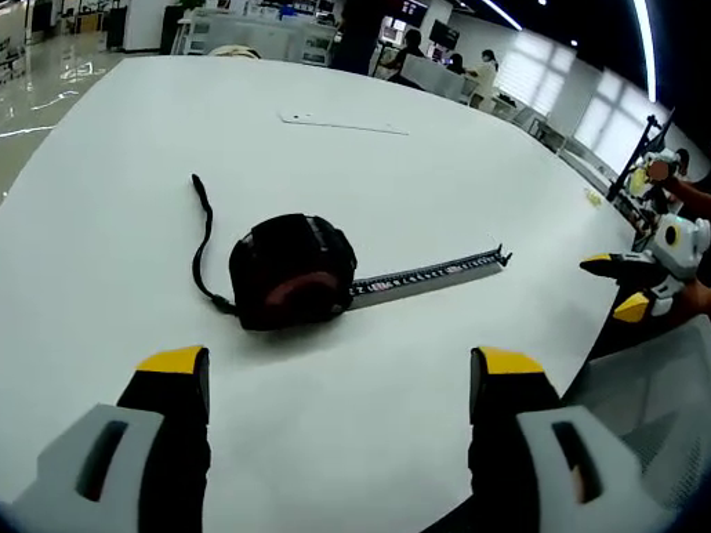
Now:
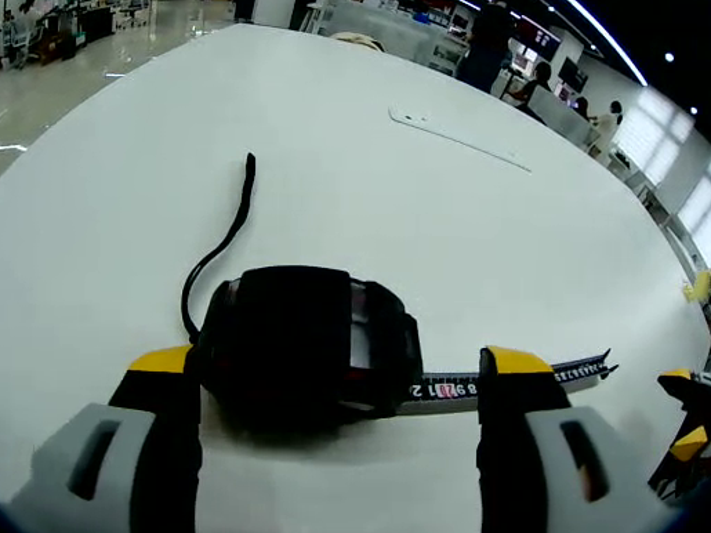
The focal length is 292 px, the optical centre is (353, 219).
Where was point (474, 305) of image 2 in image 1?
[381, 236]
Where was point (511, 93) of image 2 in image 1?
[384, 64]
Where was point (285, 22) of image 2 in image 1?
[156, 43]
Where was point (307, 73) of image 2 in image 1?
[205, 97]
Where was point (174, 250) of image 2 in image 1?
[171, 253]
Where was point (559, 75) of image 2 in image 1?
[430, 37]
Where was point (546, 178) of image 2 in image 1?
[422, 137]
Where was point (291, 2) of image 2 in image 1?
[160, 20]
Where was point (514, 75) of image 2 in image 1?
[385, 46]
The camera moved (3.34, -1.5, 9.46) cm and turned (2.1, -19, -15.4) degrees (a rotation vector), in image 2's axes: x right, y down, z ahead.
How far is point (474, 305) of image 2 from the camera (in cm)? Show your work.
In image 1: (381, 236)
Lens distortion: too large to triangulate
Depth: about 20.7 cm
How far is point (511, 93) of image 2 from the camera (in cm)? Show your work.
In image 1: (384, 64)
Lens distortion: too large to triangulate
Depth: about 303.6 cm
